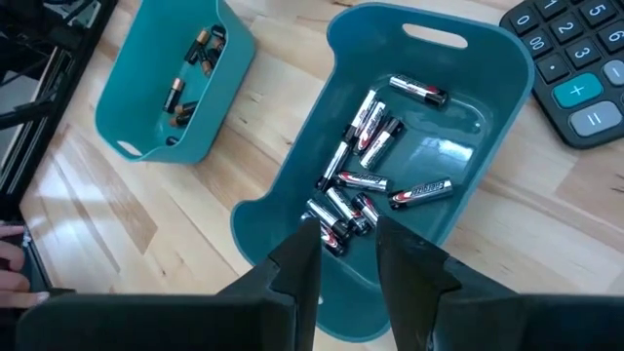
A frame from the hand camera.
(1) Seen from the camera, which direction should I sweep my arm to get from the coppery-ended battery near (172, 100) over to the calculator: left or right?
(a) right
(b) left
Solution: (a) right
(2) If a person looks straight into the lens, is the small battery near (434, 190) on their right side relative to the calculator?
(a) no
(b) yes
Solution: (b) yes
(3) In a right-to-left scan of the image, is the coppery-ended battery near (172, 100) met before or after the midpoint?
(a) after
(b) before
Solution: (a) after
(4) Cropping away the lower part of the picture bit by bit, which of the coppery-ended battery near (172, 100) or the small battery near (434, 190) is the last to remain?
(a) the coppery-ended battery
(b) the small battery
Solution: (a) the coppery-ended battery
